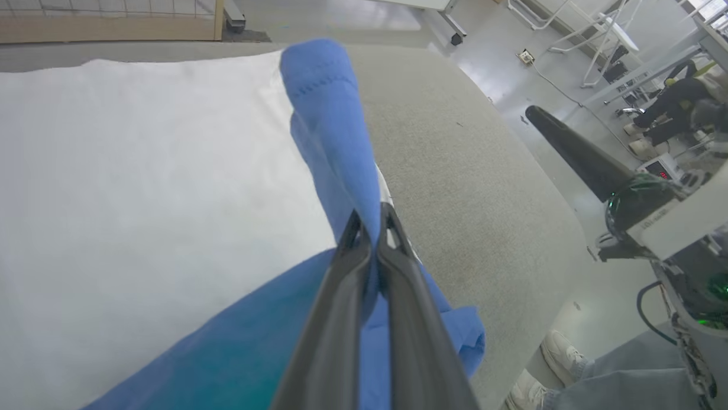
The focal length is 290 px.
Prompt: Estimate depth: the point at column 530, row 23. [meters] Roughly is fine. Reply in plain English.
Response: The point at column 530, row 23 is at a depth of 2.4m.

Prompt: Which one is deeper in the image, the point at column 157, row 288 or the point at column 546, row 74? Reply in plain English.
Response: In terms of distance to the camera, between the point at column 546, row 74 and the point at column 157, row 288 the larger belongs to the point at column 546, row 74.

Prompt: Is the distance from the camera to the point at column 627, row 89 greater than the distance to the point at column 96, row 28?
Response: Yes.

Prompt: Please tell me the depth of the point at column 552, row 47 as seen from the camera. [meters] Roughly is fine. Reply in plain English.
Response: The estimated depth of the point at column 552, row 47 from the camera is 2.4m.

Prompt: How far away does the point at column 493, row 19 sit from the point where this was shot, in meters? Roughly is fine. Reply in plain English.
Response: The range from the camera to the point at column 493, row 19 is 2.0m.

